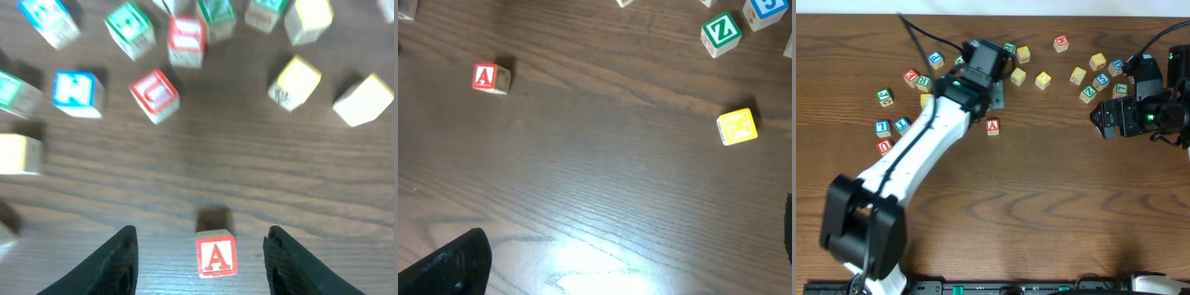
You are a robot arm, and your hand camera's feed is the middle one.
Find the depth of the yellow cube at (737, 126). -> The camera is 28.7cm from the yellow cube at (737, 126).
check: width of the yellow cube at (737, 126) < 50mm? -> Yep
